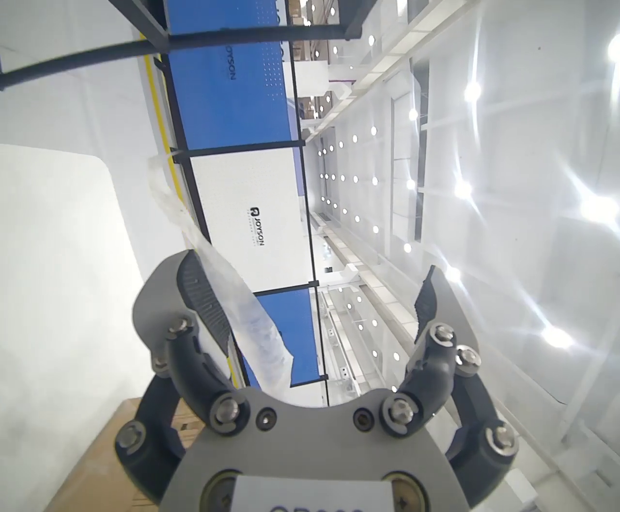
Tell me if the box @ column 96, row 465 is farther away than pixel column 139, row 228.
no
